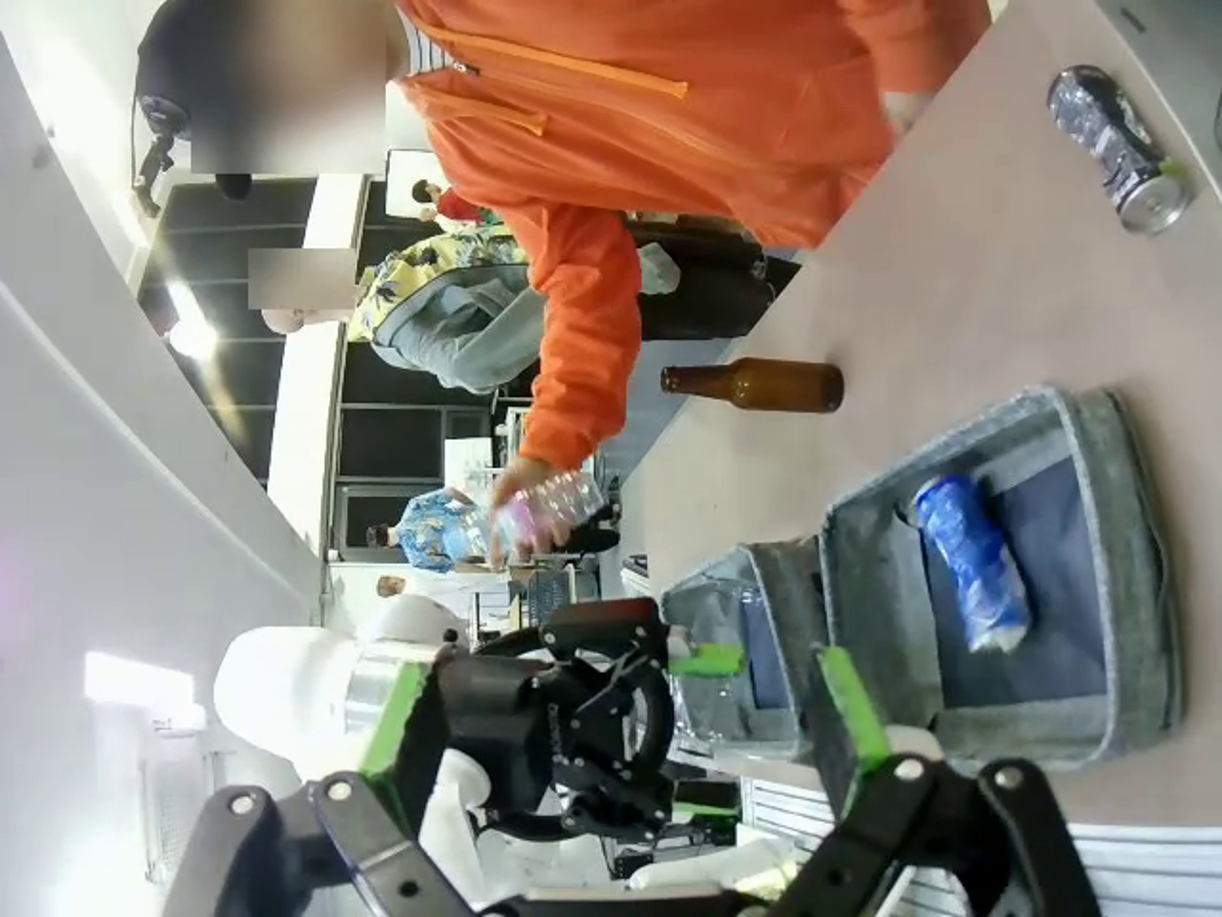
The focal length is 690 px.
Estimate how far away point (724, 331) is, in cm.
159.9
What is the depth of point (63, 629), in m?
1.78
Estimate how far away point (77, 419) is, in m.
1.93
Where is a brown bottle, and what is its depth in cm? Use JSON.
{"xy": [753, 383], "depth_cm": 67.3}
